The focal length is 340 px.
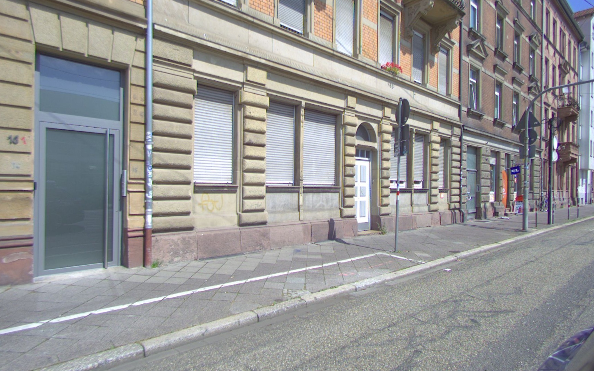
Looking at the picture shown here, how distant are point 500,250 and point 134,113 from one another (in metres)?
8.87

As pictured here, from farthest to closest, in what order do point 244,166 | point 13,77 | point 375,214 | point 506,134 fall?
point 506,134 → point 375,214 → point 244,166 → point 13,77

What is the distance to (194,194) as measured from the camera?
21.9 ft

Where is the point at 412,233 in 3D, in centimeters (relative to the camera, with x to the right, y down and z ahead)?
(357, 143, 1087)

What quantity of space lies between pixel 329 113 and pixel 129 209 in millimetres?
5875

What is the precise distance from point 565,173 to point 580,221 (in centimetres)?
1478

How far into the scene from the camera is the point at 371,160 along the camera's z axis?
36.5 ft

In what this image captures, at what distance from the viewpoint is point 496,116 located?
1776 centimetres

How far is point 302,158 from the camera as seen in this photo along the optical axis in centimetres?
866

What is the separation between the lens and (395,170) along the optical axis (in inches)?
472

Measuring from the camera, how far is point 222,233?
696 cm

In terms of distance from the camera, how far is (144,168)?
19.5 feet

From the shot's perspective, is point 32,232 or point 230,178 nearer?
point 32,232

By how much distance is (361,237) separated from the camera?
9700mm

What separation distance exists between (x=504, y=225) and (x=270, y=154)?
34.2 ft

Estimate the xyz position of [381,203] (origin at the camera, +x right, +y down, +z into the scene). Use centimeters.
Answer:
(267, 53, 1100)

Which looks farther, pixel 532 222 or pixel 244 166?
pixel 532 222

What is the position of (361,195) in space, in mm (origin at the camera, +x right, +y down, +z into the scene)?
(2006, 310, 10840)

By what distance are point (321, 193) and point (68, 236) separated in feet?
19.0

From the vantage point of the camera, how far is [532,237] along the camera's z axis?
11.3 meters

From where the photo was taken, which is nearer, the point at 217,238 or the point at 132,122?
the point at 132,122

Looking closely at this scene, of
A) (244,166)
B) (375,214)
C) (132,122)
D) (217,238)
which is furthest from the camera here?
(375,214)

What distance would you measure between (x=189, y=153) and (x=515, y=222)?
47.5 feet
